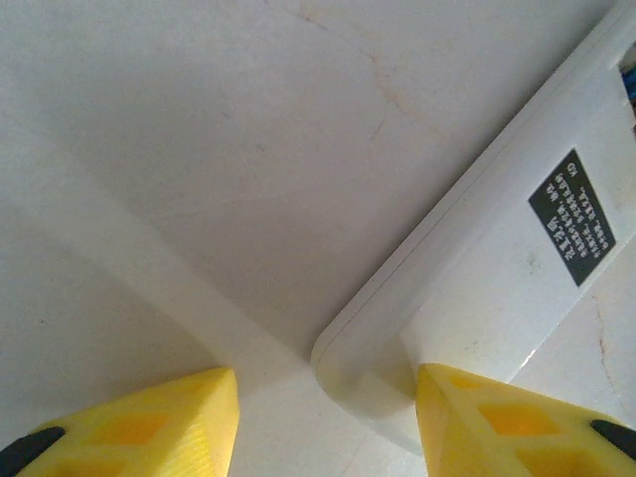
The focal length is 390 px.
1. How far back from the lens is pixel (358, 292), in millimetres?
98 millimetres
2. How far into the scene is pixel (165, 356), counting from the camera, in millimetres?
82 millimetres
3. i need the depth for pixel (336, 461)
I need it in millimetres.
111 millimetres
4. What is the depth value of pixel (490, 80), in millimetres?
98 millimetres
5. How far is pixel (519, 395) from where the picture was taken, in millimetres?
72 millimetres
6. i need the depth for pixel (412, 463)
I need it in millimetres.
125 millimetres
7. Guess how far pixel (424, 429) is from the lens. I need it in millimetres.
85 millimetres
